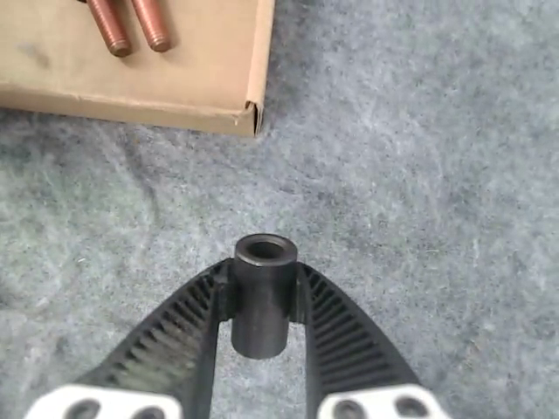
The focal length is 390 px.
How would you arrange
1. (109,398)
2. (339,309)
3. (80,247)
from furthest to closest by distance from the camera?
(80,247) > (339,309) > (109,398)

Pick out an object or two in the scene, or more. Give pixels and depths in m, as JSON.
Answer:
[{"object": "black cylindrical sleeve", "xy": [263, 305], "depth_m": 0.120}]

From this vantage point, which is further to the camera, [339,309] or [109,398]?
[339,309]

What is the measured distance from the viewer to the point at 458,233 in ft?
0.571

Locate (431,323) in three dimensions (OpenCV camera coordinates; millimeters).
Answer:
(61, 49, 170)

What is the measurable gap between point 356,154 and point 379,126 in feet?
0.056

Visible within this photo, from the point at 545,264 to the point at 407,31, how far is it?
122mm

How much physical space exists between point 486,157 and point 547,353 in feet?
0.292

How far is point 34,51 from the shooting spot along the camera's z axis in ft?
0.573

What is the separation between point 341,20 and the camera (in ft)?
0.603

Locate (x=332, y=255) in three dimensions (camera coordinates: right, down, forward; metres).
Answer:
(0.019, 0.020, 0.171)

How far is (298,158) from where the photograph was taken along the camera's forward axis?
0.174m

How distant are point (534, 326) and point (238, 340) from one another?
0.429 ft

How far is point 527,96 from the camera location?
0.599ft

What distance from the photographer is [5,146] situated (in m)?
0.170

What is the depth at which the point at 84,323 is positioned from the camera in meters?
0.163

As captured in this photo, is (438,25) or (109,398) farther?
(438,25)

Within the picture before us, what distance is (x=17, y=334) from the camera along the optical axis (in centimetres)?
16.1
